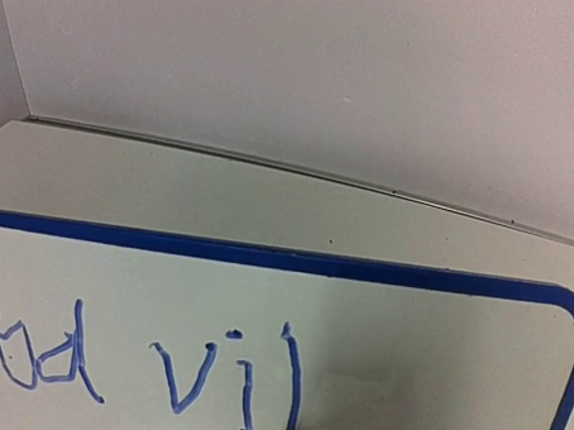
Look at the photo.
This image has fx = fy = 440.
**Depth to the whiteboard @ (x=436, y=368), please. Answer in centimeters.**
It's 11.6 centimeters away.

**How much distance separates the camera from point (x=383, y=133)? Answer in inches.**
It's about 19.7 inches away.

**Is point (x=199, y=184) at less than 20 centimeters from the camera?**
No.

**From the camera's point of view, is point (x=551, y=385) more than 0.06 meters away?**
Yes.

